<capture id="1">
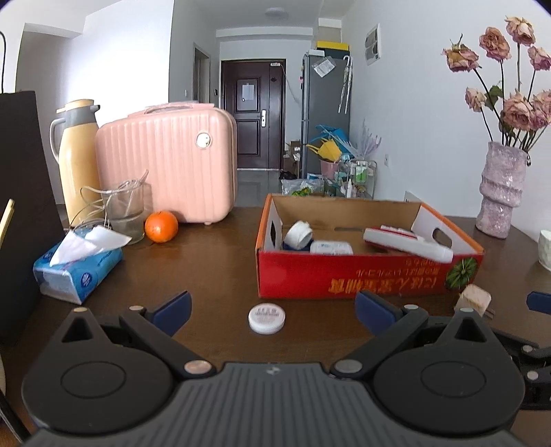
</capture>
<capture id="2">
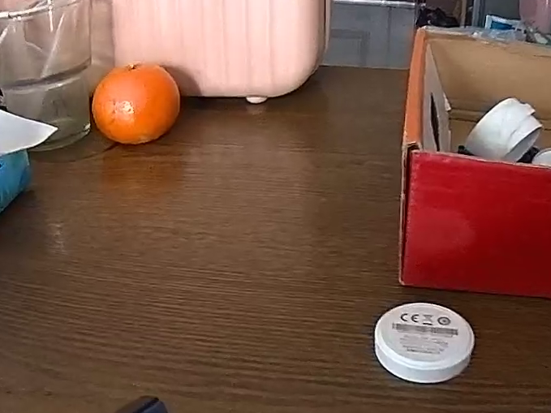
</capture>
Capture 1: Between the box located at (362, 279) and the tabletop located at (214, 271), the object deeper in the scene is the tabletop.
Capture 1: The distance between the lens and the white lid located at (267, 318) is 11 in.
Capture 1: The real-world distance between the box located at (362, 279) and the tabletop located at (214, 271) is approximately 8 in.
